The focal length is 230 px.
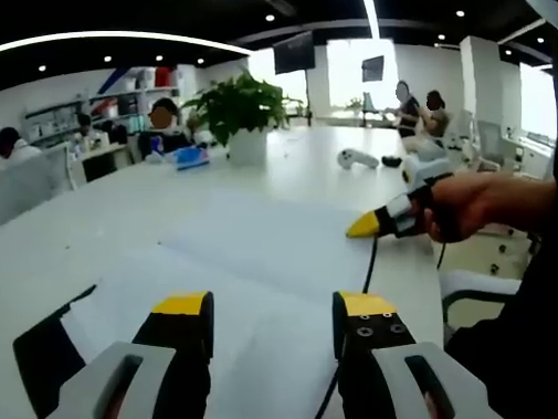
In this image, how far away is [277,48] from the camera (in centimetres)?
189.7

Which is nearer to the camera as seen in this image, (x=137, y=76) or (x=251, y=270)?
(x=251, y=270)

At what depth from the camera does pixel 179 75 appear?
4984 mm

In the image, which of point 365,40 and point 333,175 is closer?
point 333,175

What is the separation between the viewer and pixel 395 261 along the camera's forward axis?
0.930 ft

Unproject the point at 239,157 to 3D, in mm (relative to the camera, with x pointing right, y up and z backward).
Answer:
(-137, 179, -788)

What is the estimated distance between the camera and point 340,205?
1.494ft

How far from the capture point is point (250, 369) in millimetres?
160

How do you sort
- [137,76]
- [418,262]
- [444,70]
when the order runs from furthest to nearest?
1. [137,76]
2. [444,70]
3. [418,262]

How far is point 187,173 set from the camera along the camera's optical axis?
751 millimetres

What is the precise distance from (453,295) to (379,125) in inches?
119.32

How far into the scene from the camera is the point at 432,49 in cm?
345.5

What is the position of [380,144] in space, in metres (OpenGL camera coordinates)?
(0.504, 0.314, -1.047)

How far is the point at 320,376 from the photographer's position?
0.151 m

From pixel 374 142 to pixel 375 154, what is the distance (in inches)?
11.76

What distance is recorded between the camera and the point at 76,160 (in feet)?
5.936

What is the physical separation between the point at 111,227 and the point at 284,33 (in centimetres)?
558.7

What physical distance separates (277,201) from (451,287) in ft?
1.270

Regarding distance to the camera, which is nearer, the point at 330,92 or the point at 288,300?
the point at 288,300

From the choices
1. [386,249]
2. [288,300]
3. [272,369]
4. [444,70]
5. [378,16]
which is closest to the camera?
[272,369]

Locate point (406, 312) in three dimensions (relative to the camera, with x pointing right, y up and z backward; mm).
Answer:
(134, -110, -204)

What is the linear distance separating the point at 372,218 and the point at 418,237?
10.2 centimetres

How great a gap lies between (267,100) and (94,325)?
2.296 feet
